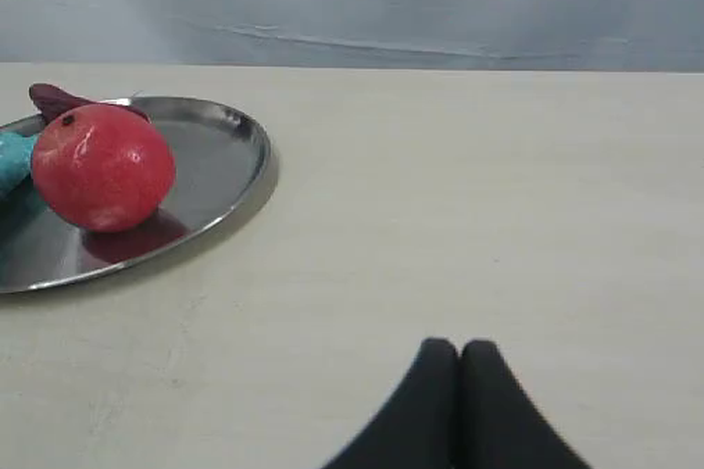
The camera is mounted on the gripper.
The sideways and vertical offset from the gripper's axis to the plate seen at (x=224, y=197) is 15.3 cm left and 8.2 cm down.
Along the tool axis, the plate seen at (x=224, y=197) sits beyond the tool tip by 36.4 cm.
